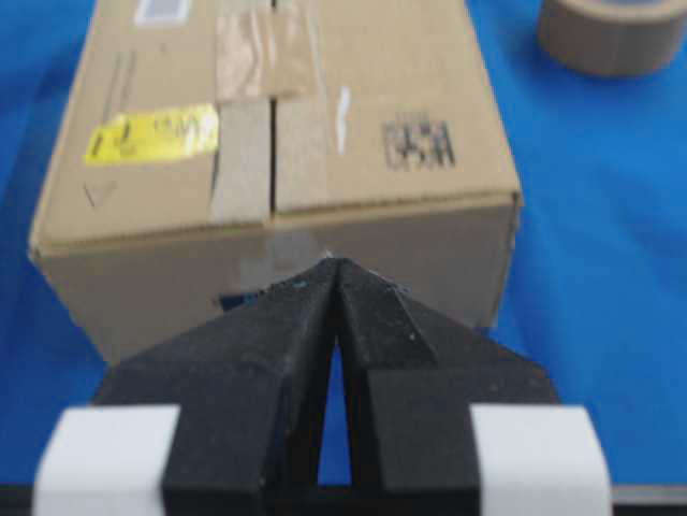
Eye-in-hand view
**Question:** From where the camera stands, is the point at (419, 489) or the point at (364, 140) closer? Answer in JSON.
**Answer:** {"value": "point at (419, 489)"}

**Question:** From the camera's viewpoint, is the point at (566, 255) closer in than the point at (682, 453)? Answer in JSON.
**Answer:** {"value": false}

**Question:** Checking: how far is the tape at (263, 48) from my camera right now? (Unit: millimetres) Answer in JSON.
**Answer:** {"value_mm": 348}

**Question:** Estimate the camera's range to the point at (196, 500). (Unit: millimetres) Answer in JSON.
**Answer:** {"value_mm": 60}

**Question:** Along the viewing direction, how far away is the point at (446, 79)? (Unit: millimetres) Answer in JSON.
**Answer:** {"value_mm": 323}

